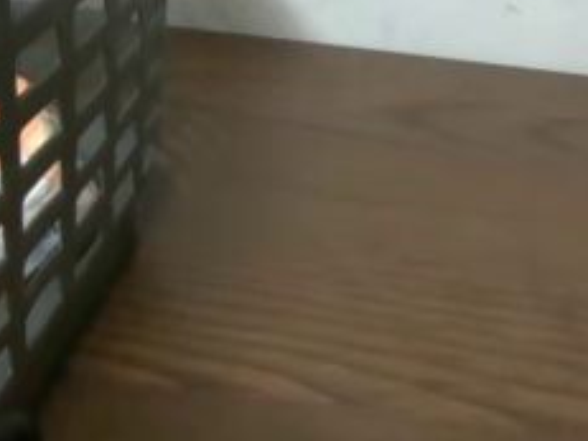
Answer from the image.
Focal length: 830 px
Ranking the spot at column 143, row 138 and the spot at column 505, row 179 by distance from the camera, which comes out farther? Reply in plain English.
From the camera's viewpoint, the farther of the spot at column 143, row 138 and the spot at column 505, row 179 is the spot at column 505, row 179.

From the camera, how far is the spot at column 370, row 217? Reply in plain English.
Measured from the camera, the spot at column 370, row 217 is 42.4 cm away.

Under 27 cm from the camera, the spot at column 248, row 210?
no

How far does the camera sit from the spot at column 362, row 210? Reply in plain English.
The distance from the camera to the spot at column 362, row 210 comes out to 43.1 cm.

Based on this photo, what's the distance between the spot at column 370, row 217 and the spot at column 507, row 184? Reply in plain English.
Straight-line distance, the spot at column 370, row 217 to the spot at column 507, row 184: 8.7 cm.

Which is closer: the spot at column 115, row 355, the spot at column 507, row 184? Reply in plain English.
Of the spot at column 115, row 355 and the spot at column 507, row 184, the one in front from the camera's view is the spot at column 115, row 355.

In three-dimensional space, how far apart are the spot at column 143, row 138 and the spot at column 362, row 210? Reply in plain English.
The segment joining the spot at column 143, row 138 and the spot at column 362, row 210 has a length of 11.5 cm.

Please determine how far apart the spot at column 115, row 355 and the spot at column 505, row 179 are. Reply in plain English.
In the real scene, the spot at column 115, row 355 and the spot at column 505, row 179 are separated by 23.1 cm, point to point.

